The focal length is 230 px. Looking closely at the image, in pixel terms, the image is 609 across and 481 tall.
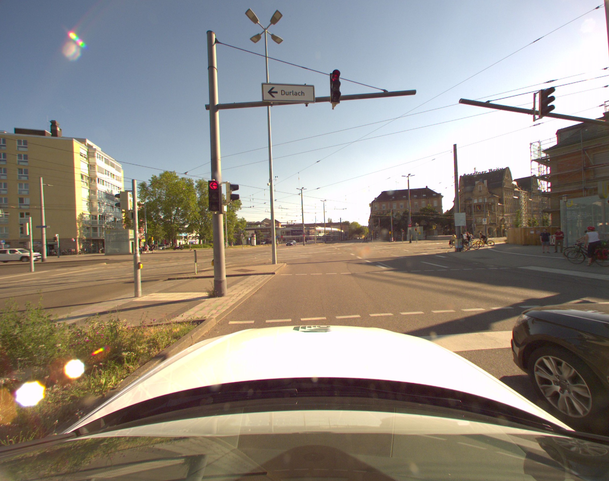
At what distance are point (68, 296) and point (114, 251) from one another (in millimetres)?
39090

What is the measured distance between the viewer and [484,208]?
78.5 metres

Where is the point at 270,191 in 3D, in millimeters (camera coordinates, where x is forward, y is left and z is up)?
(13726, 2330, 2841)

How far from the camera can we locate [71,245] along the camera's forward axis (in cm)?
4497

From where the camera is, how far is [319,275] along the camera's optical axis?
985 centimetres

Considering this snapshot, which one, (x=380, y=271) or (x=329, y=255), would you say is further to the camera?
(x=329, y=255)

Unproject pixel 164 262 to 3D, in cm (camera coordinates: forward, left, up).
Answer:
(1940, 1228, -200)

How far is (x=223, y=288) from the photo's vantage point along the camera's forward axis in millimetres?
6336

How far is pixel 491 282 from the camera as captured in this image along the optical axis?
7786 millimetres

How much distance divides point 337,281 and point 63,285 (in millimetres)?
11270

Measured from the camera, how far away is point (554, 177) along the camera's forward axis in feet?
86.6

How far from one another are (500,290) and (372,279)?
3805mm

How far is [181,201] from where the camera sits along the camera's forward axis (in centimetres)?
5364

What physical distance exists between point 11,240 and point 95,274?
171ft

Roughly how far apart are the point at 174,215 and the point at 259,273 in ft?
200

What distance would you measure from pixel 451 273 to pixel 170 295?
35.2ft

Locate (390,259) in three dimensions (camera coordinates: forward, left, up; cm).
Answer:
(1679, -602, -148)

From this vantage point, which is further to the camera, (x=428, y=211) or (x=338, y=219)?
(x=428, y=211)

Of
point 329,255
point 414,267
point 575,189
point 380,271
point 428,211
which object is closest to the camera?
point 380,271

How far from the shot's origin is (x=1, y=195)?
41925mm

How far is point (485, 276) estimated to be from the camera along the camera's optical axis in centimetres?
910

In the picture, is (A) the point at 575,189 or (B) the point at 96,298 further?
(A) the point at 575,189

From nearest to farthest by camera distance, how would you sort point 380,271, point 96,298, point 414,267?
point 96,298
point 380,271
point 414,267
